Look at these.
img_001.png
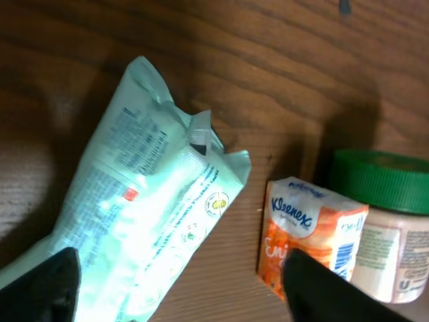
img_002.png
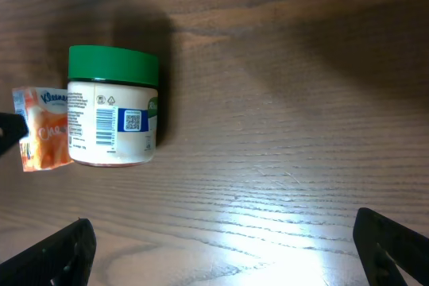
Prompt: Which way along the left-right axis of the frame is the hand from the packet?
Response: Right

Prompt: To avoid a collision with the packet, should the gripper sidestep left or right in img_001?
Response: Left

